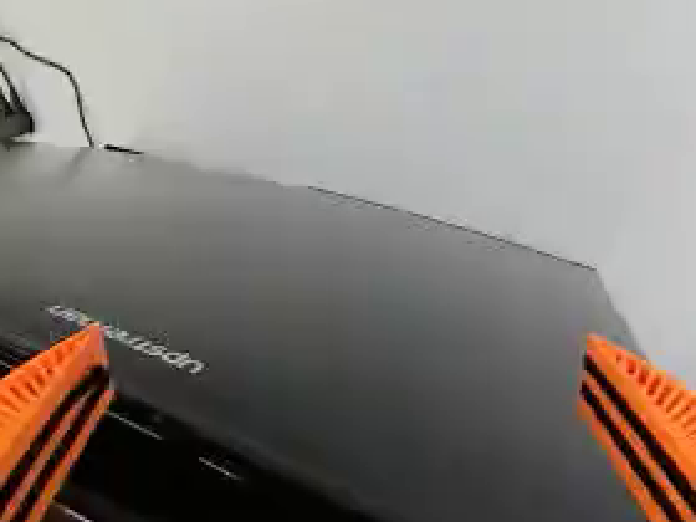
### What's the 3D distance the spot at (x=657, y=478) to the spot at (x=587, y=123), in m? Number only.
0.784

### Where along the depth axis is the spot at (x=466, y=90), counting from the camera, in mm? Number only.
885

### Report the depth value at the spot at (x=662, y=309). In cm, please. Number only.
83.3

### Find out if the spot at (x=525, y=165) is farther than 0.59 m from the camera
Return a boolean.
true

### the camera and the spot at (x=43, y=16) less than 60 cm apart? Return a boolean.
false

